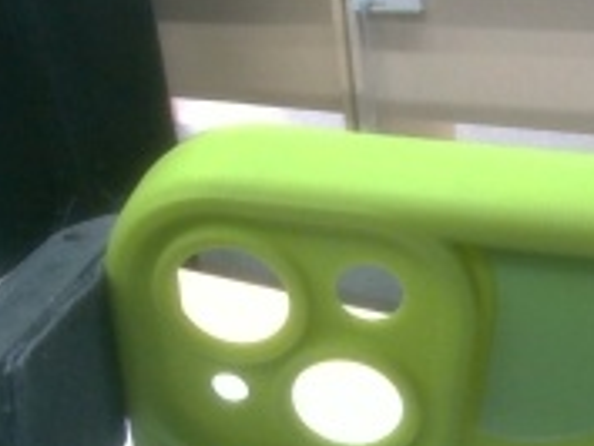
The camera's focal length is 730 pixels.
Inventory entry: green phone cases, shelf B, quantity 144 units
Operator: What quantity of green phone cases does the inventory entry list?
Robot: 144 units
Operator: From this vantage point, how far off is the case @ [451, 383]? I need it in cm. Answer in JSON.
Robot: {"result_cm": 8.0}
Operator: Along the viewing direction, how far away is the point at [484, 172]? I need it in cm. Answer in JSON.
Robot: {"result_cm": 7.8}
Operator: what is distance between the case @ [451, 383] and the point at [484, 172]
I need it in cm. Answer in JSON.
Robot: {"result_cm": 2.4}
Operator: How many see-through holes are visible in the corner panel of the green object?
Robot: There are four holes.
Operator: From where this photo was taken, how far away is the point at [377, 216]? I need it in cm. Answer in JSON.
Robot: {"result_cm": 7.6}
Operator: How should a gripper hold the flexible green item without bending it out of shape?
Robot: Gently, by its edge
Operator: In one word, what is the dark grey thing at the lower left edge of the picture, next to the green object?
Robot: Gripper
